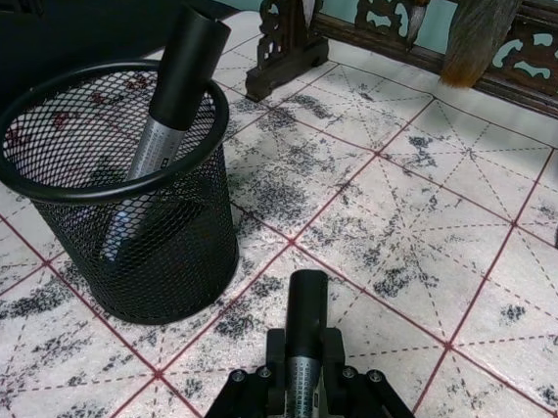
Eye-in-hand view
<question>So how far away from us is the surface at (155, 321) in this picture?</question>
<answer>About 7.6 in from the camera.</answer>
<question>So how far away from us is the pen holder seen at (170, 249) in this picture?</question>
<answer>About 6.4 in from the camera.</answer>
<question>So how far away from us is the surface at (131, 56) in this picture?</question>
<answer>About 15.2 in from the camera.</answer>
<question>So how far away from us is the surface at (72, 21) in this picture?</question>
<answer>About 17.3 in from the camera.</answer>
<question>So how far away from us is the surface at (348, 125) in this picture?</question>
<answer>About 12.1 in from the camera.</answer>
